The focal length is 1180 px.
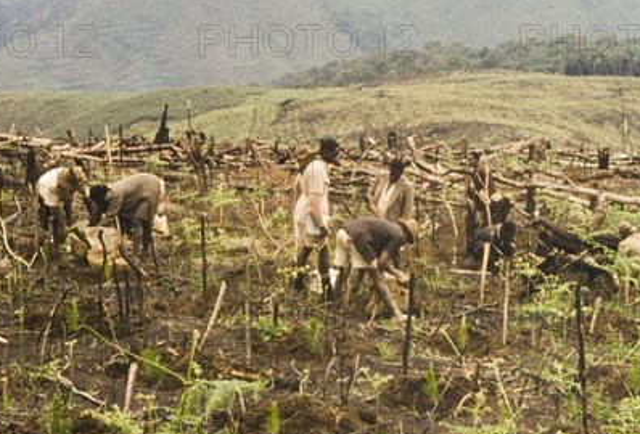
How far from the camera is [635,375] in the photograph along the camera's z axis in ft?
27.3

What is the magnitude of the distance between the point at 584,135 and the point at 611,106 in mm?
6103

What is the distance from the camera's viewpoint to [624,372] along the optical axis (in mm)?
8893

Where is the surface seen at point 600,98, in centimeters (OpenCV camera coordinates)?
(1167, -492, 4865)

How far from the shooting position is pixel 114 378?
317 inches

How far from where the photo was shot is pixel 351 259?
9941 mm

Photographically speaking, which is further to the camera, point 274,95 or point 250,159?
point 274,95

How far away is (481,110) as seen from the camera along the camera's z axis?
142 ft

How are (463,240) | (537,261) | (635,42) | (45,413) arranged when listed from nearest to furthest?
(45,413)
(537,261)
(463,240)
(635,42)

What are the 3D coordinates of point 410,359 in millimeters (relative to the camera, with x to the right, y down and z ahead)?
(700, 1097, 9059)

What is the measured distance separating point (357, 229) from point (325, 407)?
2.59 m

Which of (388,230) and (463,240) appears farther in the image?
(463,240)

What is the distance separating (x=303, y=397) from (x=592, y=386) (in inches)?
90.8

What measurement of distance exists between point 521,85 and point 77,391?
1916 inches

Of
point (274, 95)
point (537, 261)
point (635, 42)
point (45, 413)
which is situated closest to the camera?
point (45, 413)

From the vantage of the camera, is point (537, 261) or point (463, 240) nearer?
point (537, 261)

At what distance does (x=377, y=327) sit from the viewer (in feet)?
33.0

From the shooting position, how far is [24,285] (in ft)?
35.5

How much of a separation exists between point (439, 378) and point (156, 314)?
9.32ft

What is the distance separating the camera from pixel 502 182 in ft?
46.5

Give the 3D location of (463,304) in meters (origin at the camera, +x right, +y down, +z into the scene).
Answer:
(1.36, 0.83, 11.06)

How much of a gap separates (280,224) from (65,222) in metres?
3.89

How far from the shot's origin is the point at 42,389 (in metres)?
7.80
